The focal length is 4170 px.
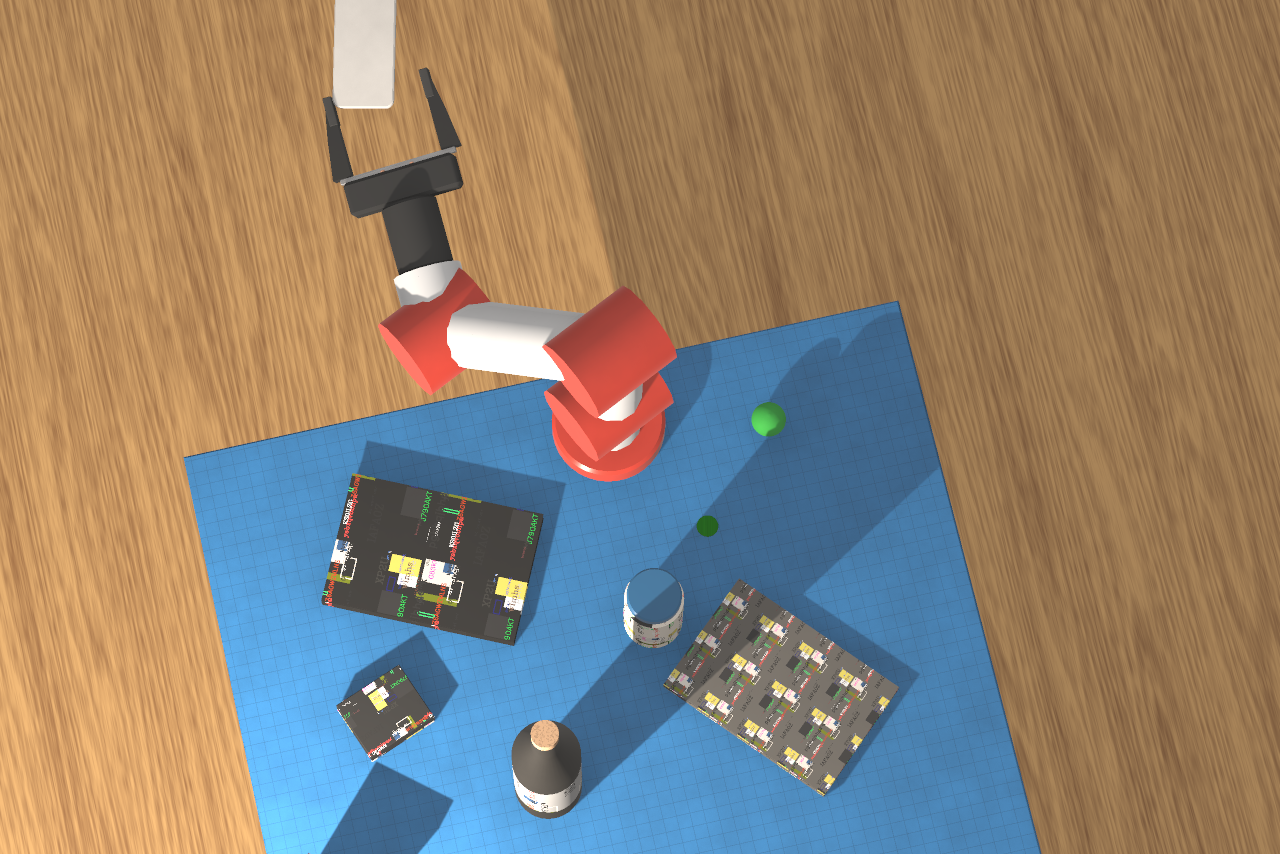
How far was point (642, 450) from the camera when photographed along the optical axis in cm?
477.6

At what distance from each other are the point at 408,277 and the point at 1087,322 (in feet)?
4.812

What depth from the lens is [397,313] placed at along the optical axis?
4.613 meters

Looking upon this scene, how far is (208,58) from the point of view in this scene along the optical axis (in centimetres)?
587.8

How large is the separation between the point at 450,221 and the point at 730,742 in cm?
132.3

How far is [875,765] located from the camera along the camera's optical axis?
4716 mm

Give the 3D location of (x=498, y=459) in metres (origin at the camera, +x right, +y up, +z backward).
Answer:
(-0.163, -0.038, -4.808)

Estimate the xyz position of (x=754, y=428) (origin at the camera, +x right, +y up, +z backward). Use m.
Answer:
(0.132, -0.002, -4.799)

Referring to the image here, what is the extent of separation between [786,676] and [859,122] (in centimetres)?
134.3

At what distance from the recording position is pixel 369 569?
4.751 meters

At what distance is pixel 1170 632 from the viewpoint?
5.669 meters

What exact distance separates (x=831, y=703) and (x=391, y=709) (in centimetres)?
49.8

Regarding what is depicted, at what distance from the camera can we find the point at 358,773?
4.709m

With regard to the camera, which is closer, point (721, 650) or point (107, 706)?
point (721, 650)

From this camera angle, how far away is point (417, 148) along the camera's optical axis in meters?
5.845

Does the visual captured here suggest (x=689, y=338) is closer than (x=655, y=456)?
No

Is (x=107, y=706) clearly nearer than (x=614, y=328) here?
No
